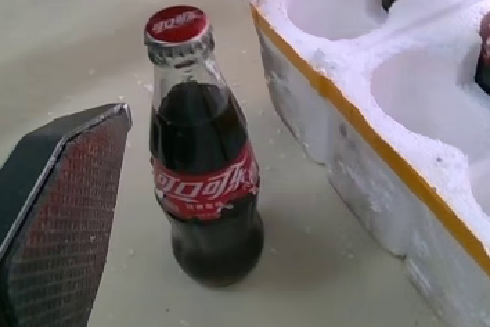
the bottle seen at (206, 171) range from camera	256 millimeters
the bottle seen at (206, 171) real width	47 millimeters
